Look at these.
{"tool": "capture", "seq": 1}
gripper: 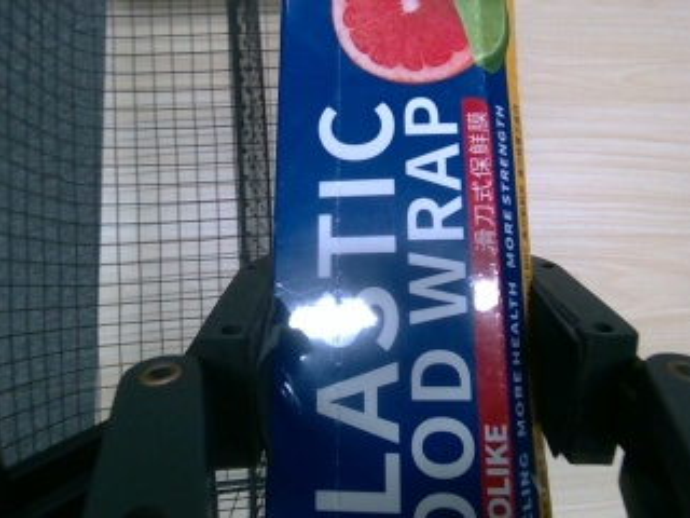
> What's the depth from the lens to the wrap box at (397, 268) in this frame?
3.3 in
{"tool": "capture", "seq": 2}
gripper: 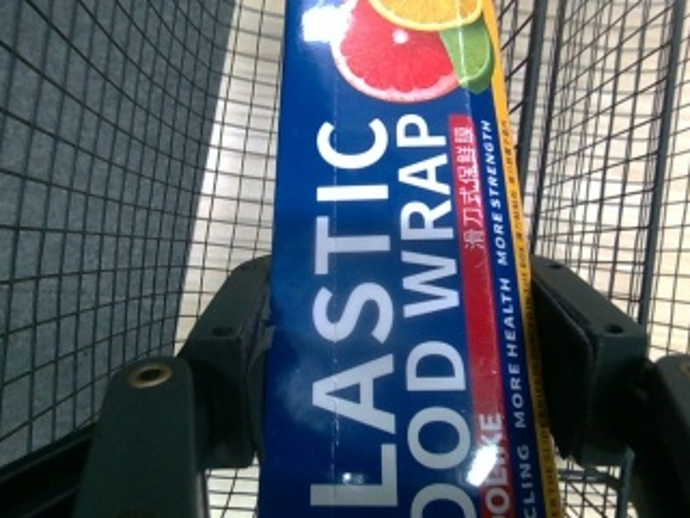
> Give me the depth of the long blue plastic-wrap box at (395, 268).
3.4 in
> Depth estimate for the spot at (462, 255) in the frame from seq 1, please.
3.3 in
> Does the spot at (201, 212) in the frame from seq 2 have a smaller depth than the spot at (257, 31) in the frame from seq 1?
Yes
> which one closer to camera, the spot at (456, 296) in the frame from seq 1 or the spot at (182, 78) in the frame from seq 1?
The spot at (456, 296) in the frame from seq 1
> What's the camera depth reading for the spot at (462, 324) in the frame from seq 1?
3.2 in
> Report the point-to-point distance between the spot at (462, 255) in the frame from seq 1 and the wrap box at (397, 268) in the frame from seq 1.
0.5 in
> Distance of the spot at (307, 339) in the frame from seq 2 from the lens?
3.4 in
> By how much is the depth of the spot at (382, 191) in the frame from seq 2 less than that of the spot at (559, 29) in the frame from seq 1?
11.2 in
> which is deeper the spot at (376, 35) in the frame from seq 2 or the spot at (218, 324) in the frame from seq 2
The spot at (376, 35) in the frame from seq 2
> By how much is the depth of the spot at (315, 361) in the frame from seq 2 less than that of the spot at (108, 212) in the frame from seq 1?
10.2 in
